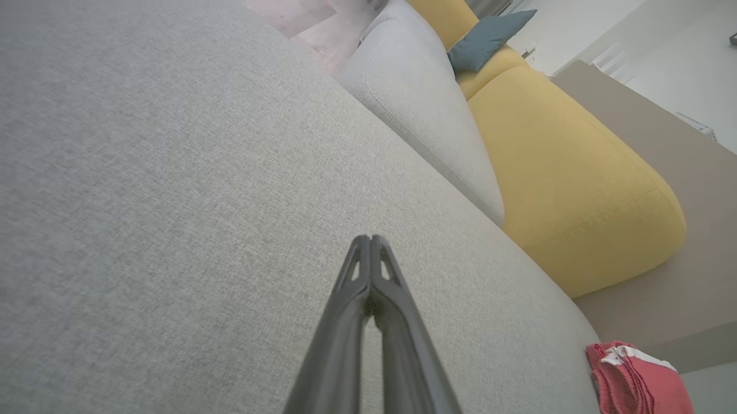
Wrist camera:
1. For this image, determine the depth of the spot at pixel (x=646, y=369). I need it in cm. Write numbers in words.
Forty centimetres.
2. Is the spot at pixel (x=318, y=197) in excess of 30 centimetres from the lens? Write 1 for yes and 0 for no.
0
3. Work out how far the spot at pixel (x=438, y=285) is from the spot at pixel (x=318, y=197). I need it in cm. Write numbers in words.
Fourteen centimetres.
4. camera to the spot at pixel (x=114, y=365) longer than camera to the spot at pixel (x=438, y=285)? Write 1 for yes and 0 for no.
0
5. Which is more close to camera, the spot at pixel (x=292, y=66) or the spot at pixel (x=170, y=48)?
The spot at pixel (x=170, y=48).
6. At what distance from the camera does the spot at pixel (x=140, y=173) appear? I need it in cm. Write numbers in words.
Fifteen centimetres.
